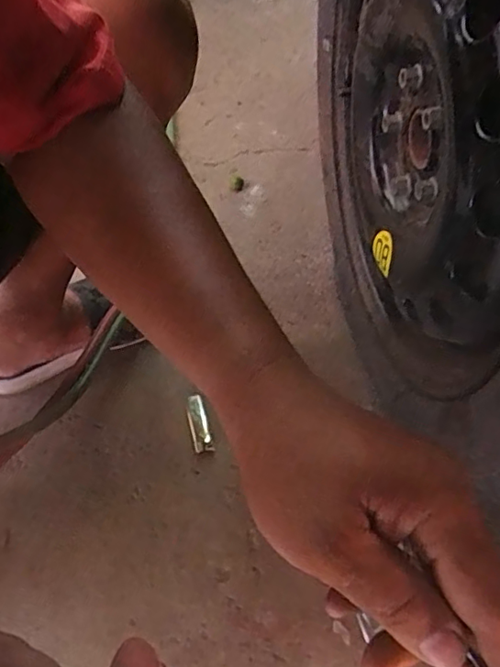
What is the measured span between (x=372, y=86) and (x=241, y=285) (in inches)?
15.96

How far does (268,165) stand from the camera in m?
0.96

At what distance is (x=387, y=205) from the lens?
1.991 ft

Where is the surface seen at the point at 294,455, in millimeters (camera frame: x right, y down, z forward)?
(18, 50, 228)

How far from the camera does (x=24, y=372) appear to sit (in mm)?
741

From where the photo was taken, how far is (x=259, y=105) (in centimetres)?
104.1

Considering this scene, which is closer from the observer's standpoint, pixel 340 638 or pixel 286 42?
pixel 340 638

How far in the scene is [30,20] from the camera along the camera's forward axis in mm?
257

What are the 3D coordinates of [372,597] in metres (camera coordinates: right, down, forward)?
(0.046, 0.099, 0.212)

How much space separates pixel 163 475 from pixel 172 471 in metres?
0.01

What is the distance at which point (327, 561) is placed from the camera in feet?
0.69

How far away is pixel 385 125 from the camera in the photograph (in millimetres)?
590

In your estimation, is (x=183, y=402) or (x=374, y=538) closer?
(x=374, y=538)

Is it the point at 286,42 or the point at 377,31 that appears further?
the point at 286,42

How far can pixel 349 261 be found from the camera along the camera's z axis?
787 millimetres

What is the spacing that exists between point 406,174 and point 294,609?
480 mm

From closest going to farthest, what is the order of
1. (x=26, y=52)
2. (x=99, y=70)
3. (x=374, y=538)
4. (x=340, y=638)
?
1. (x=374, y=538)
2. (x=26, y=52)
3. (x=99, y=70)
4. (x=340, y=638)

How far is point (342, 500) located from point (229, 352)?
0.291 feet

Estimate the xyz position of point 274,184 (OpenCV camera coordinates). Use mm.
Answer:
(42, -250, 940)

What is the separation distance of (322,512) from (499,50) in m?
0.34

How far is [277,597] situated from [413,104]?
0.53 meters

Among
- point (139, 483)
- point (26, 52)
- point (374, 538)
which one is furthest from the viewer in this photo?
point (139, 483)

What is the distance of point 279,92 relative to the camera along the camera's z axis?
3.534ft
